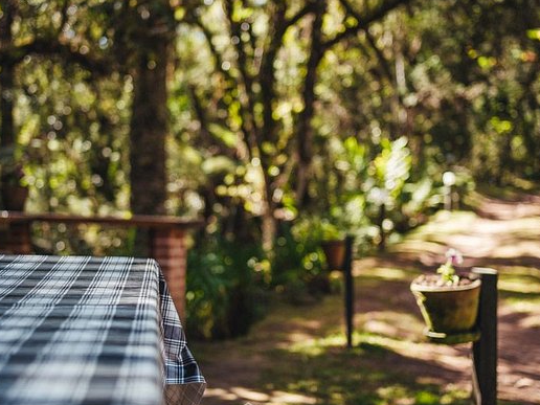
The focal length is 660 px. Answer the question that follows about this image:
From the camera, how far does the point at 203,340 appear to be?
7664 millimetres

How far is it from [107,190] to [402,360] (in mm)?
10230

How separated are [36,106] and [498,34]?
365 inches

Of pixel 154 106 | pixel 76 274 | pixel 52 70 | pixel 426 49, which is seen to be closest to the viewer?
pixel 76 274

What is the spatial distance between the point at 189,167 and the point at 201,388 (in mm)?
11202

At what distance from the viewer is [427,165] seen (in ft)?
56.5

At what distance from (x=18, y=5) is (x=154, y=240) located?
3.48m

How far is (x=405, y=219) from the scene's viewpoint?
14.8 metres

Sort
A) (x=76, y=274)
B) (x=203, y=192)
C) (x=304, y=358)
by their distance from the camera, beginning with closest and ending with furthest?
(x=76, y=274) < (x=304, y=358) < (x=203, y=192)

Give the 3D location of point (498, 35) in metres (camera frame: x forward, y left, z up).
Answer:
(13.72, -4.64, 3.40)

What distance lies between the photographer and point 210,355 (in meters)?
6.91

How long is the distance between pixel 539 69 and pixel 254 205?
1103 cm

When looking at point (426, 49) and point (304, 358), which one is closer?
point (304, 358)

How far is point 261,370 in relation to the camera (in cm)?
615

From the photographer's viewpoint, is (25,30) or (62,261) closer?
(62,261)

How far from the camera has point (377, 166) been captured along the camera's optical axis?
13522 mm

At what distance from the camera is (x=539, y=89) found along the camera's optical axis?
21670 millimetres

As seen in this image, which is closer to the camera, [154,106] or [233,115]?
[154,106]

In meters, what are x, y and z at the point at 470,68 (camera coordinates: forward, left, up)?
(18.50, -5.50, 3.68)

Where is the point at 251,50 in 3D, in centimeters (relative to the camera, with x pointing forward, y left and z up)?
(1036, 29, 236)

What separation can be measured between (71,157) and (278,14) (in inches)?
228

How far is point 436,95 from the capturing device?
17116mm

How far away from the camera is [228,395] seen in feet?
17.5
